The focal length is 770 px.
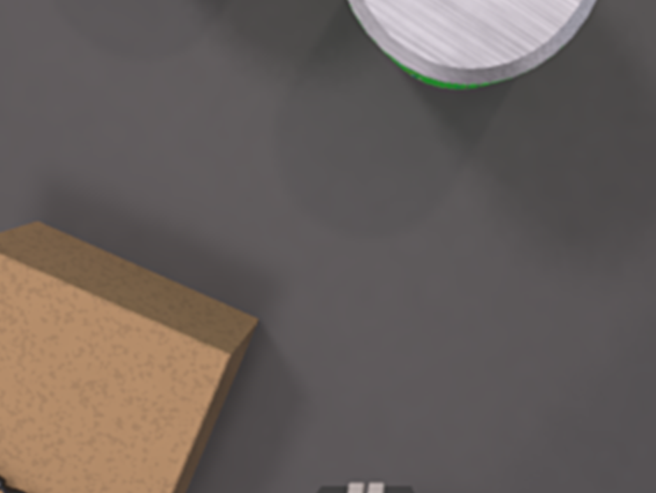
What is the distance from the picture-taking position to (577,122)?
1.037 feet

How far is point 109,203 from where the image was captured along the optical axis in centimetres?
34.9

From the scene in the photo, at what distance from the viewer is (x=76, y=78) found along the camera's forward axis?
34.1 cm

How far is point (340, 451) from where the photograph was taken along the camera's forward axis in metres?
0.357

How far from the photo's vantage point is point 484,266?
1.090 ft

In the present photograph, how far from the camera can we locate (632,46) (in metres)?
0.308

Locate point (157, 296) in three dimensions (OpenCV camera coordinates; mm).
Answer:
(-70, 21, 327)

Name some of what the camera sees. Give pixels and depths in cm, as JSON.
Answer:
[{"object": "box", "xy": [65, 428], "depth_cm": 31.5}]

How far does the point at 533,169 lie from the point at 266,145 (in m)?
0.114

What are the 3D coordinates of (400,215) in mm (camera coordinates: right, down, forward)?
(31, -13, 333)

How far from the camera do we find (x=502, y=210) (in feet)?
1.072

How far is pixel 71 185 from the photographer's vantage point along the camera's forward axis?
35.0cm
